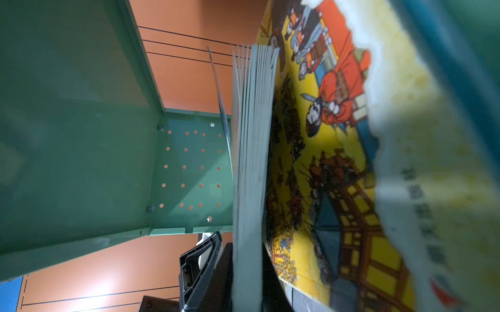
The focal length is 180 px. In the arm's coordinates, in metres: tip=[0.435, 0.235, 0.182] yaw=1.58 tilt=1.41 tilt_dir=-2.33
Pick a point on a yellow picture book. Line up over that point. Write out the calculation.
Yellow picture book: pixel (338, 162)
Where the gripper would land: (300, 249)
Gap right in the picture ≈ 0.038 m
Gap up in the picture ≈ 0.040 m
Picture right, in the arm's axes = (cos(yaw), sin(yaw)) = (cos(1.58), sin(1.58)) = (-0.009, 1.000)
Picture up, in the arm's axes = (-sin(yaw), cos(yaw)) = (-1.000, -0.009)
Move = gap right * picture right + gap up * picture up = 0.038 * (-0.009, 1.000) + 0.040 * (-1.000, -0.009) = (-0.040, 0.038) m
New position = tip + move = (0.435, 0.235) + (-0.040, 0.038) = (0.395, 0.273) m
Distance to move = sqrt((-0.040)^2 + 0.038^2) = 0.055 m
Lined up before the move (within 0.02 m)? 0.055 >= 0.02, so no
